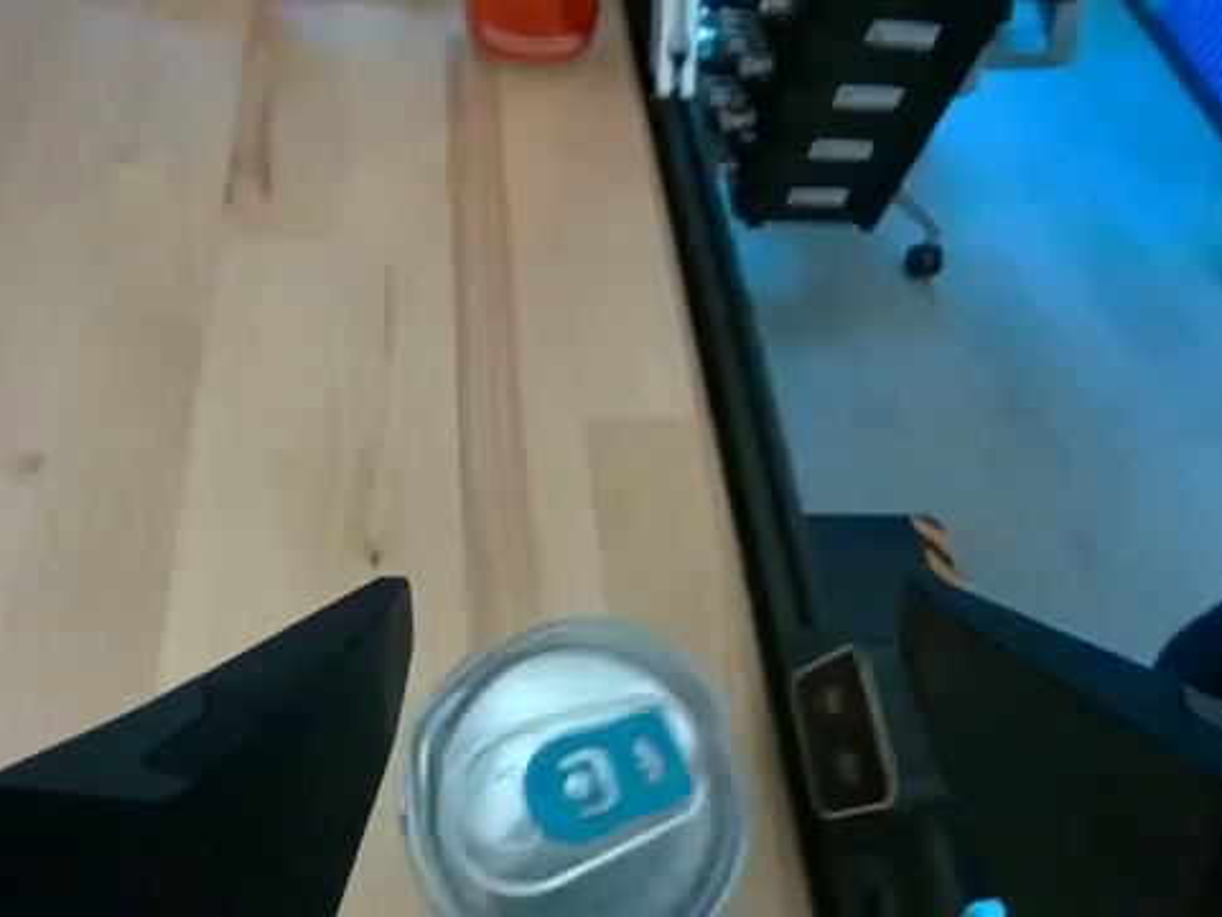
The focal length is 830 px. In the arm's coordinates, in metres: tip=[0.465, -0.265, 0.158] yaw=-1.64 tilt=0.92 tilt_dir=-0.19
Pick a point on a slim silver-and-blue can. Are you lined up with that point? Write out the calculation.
Slim silver-and-blue can: pixel (568, 770)
Going straight down, the gripper lands at: (615, 671)
Gap right in the image ≈ -0.007 m
Gap up in the image ≈ -0.016 m
Image right, in the arm's axes = (cos(yaw), sin(yaw)) = (cos(-1.64), sin(-1.64)) = (-0.069, -0.998)
Image up, in the arm's axes = (-sin(yaw), cos(yaw)) = (0.998, -0.069)
Move = gap right × image right + gap up × image up = -0.007 × (-0.069, -0.998) + (-0.016) × (0.998, -0.069) = (-0.015, 0.008) m
New position = tip + move = (0.465, -0.265) + (-0.015, 0.008) = (0.450, -0.257) m
Length of the move = √((-0.015)² + 0.008²) = 0.017 m
Lined up (within 0.02 m)? 0.017 < 0.02, so yes
